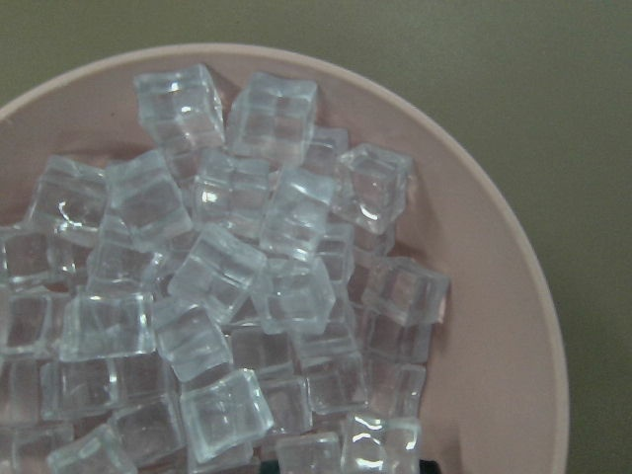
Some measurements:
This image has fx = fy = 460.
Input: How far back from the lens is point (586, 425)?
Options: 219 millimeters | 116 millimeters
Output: 219 millimeters
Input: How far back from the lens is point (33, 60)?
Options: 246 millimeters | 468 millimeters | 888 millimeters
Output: 246 millimeters
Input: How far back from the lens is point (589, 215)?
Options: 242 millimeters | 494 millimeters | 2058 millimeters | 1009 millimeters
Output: 242 millimeters
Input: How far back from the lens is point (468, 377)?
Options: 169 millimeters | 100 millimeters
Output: 169 millimeters
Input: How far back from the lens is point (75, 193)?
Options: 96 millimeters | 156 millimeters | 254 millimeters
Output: 156 millimeters
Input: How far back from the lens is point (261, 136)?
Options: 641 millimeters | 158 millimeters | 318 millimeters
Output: 158 millimeters
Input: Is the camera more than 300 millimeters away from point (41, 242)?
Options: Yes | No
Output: No
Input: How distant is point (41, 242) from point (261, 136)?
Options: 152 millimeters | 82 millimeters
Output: 82 millimeters
